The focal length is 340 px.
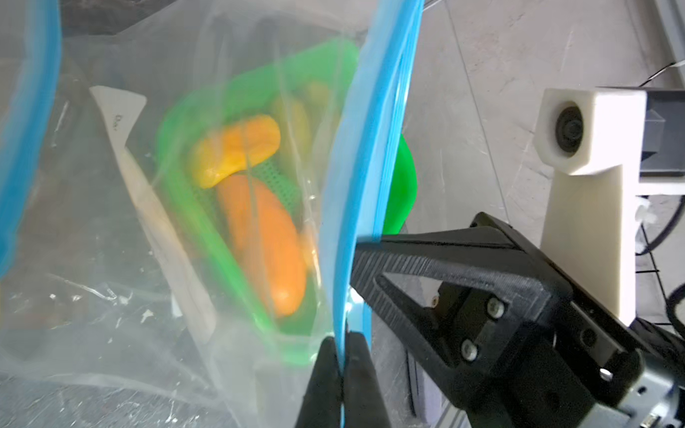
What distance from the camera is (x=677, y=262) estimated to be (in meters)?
0.52

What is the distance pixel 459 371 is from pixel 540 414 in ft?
0.10

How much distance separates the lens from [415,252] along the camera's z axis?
14.1 centimetres

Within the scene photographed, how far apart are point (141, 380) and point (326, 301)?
289 mm

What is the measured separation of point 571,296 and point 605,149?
54mm

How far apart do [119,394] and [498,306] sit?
1.028ft

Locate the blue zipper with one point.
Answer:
(388, 90)

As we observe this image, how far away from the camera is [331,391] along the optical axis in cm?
7.9

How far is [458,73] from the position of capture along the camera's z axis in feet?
2.14

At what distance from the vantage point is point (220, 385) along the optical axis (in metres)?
0.36

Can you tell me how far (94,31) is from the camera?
0.31 m

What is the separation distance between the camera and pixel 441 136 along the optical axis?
70.2cm

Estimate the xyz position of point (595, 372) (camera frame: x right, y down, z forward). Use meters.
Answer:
(0.089, 0.051, 0.125)

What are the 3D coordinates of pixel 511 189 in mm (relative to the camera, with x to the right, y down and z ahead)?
(324, -47, 642)

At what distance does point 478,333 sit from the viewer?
0.479 feet

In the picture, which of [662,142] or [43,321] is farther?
[43,321]

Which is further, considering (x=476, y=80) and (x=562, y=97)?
(x=476, y=80)

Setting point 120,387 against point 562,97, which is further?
point 120,387
